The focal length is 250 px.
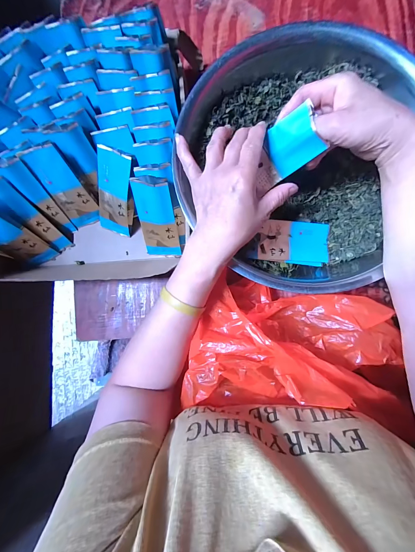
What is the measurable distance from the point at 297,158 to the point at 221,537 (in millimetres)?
347

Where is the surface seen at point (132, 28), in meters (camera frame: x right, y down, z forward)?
(-0.097, -0.321, 0.328)

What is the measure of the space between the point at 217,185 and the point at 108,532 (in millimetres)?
308

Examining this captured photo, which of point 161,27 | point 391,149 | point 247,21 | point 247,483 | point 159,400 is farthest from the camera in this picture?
point 247,21

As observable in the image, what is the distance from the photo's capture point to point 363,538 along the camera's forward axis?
17.2 cm

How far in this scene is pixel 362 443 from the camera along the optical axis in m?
0.220

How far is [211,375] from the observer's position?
0.972 ft

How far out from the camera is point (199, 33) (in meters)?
0.440

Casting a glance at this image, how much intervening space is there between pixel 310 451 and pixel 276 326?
5.69 inches

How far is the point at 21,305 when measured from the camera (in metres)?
0.588

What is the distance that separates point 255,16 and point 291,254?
0.420m

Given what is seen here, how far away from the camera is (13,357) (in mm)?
573

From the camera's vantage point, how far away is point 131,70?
0.331m

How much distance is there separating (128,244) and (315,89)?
0.325m

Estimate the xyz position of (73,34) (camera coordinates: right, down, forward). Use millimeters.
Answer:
(-177, -321, 336)

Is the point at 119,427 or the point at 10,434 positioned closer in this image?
the point at 119,427

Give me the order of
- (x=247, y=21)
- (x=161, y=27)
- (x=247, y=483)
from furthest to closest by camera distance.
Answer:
(x=247, y=21)
(x=161, y=27)
(x=247, y=483)

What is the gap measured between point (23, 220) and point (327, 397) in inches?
17.75

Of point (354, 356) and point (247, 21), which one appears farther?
point (247, 21)

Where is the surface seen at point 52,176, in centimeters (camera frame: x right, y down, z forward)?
(-21.9, -14.1, 35.8)

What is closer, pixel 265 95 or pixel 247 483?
pixel 247 483

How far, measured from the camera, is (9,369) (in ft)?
1.851

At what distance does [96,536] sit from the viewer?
0.178 meters
